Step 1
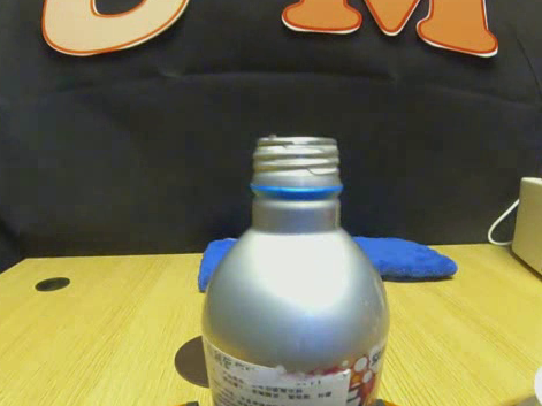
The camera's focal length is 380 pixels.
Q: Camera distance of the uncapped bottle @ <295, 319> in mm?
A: 88 millimeters.
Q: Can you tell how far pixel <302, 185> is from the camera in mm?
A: 96 millimeters.
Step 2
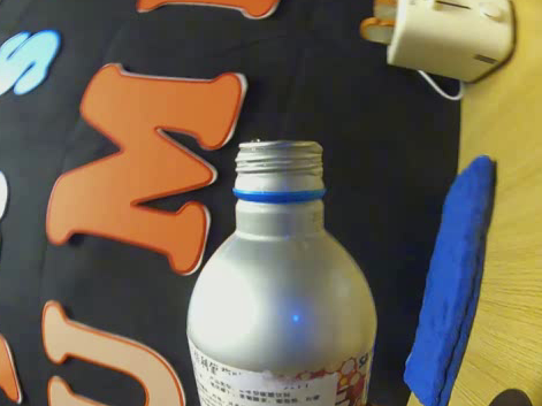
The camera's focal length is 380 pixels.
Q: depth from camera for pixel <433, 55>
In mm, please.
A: 426 millimeters.
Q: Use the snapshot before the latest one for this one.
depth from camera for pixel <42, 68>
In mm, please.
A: 457 millimeters.
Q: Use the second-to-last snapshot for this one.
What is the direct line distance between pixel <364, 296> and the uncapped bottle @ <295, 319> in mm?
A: 22 millimeters.
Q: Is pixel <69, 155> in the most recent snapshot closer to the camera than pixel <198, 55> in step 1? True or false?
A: False.
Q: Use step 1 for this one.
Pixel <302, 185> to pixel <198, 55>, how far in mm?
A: 451 millimeters.
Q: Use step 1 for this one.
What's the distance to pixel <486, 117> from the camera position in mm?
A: 528 millimeters.
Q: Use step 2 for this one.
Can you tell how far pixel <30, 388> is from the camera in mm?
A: 514 millimeters.
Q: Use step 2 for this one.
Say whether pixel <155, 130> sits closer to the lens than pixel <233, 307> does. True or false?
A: False.
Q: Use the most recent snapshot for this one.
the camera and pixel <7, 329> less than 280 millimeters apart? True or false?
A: False.
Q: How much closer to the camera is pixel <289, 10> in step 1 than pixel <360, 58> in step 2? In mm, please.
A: 100 millimeters.
